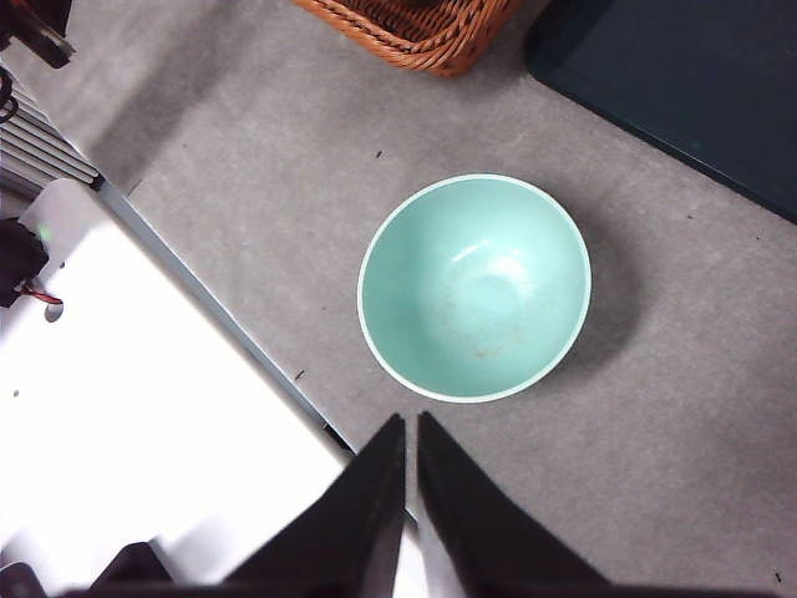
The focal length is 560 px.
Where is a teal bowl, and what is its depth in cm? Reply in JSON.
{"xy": [473, 287], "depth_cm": 33.6}
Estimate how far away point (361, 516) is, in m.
0.08
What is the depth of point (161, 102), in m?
0.47
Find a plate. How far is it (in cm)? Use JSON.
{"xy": [697, 87], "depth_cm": 32.0}
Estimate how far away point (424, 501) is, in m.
0.11
